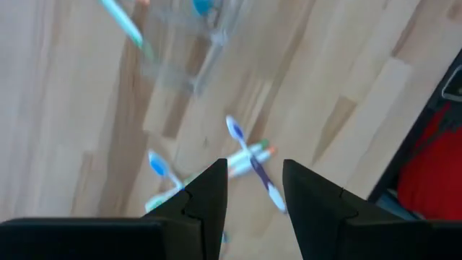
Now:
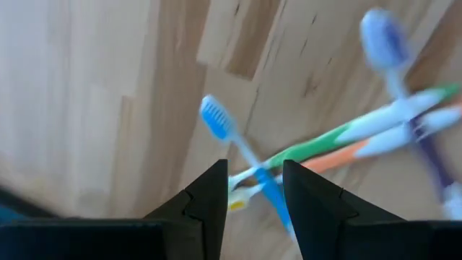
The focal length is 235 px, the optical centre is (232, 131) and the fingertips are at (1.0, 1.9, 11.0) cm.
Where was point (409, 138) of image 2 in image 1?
[251, 167]
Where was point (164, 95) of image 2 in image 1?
[119, 150]
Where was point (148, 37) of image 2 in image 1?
[108, 110]
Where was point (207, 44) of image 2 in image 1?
[149, 119]
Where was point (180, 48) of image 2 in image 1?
[130, 120]
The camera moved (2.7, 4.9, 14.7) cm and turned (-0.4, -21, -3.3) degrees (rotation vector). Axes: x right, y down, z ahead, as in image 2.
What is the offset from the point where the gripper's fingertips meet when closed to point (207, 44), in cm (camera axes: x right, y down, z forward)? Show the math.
Same point in image 1: (149, 119)
Lens distortion: small
Without the rotation = (149, 119) rotated by (0.4, 21, 3.3) degrees = (239, 116)
Disparity in y = 116 - 44 = 72 px
Pixels from centre = 116 - 131 = -15 px
Depth = (focal length * move down - pixels from centre * move ahead) / disparity = (235 * 4.9 - (-15) * 14.7) / 72 = (1151.5 - (-220.5)) / 72 = 1372 / 72 = 19.1 cm
Right of the camera = (x - centre x) * depth / focal length = (207 - 232) * 19.1 / 235 = -2.0 cm
Down from the camera = (y - centre y) * depth / focal length = (44 - 131) * 19.1 / 235 = -7.1 cm
Offset = (right, down, depth) - fingertips = (-2.0, -7.1, 19.1) - (1.0, 1.9, 11.0) = (-3.0, -9.0, 8.1) cm
Between the fingers? no
